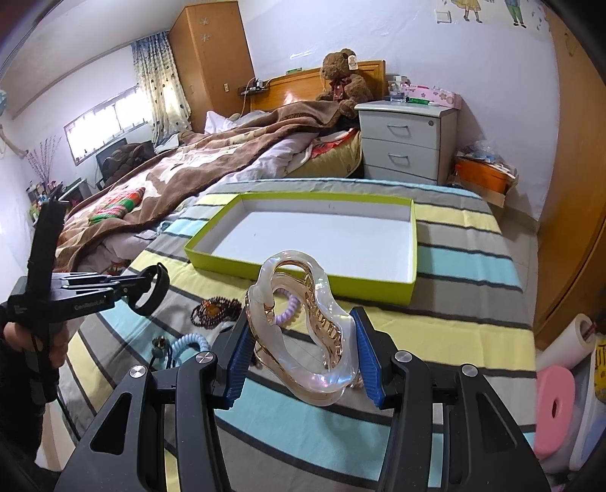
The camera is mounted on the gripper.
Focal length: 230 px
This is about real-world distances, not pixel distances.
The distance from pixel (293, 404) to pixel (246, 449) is 5.4 centimetres.
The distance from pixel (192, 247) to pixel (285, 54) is 204.9 centimetres.
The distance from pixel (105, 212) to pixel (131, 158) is 169.3 centimetres.
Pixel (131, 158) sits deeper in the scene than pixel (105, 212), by 111.3 centimetres.
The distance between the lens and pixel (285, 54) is 144.4 centimetres.
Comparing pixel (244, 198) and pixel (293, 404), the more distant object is pixel (244, 198).
